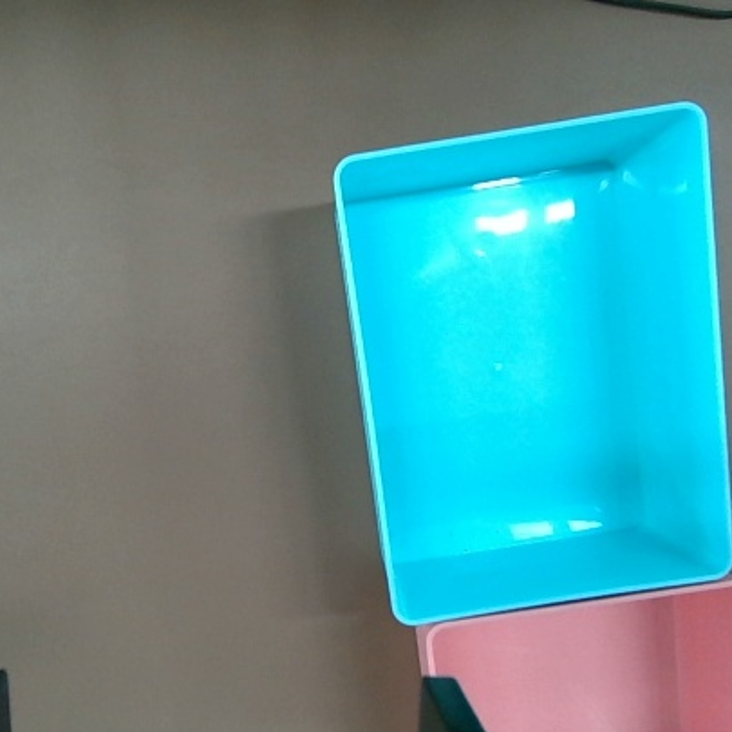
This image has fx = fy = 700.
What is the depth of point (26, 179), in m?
0.547
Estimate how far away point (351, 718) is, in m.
0.610
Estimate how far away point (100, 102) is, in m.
0.538
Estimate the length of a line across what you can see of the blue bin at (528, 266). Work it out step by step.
Physical span ≈ 31.9 cm
Edge pixels: (516, 131), (580, 597)
Span in pixels = √((580 − 516)² + (597 − 131)²) = 470 px
